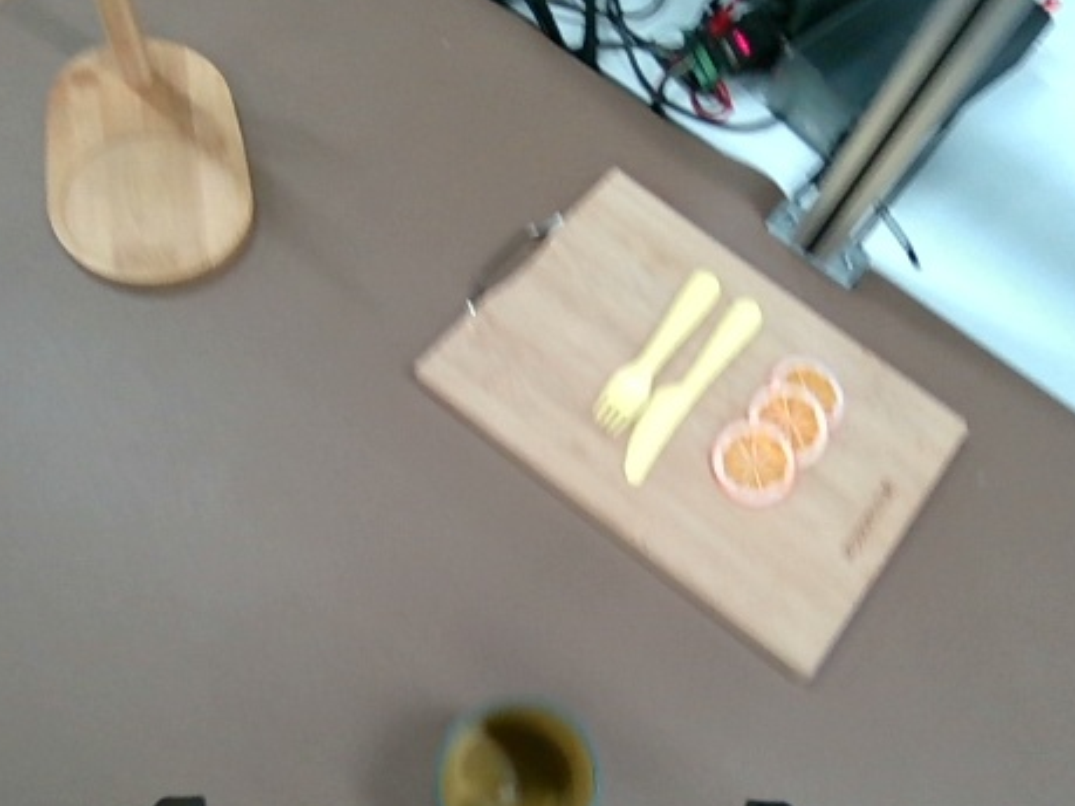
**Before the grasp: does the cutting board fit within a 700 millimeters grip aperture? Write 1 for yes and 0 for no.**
1

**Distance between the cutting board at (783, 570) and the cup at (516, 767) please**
They're about 217 millimeters apart.

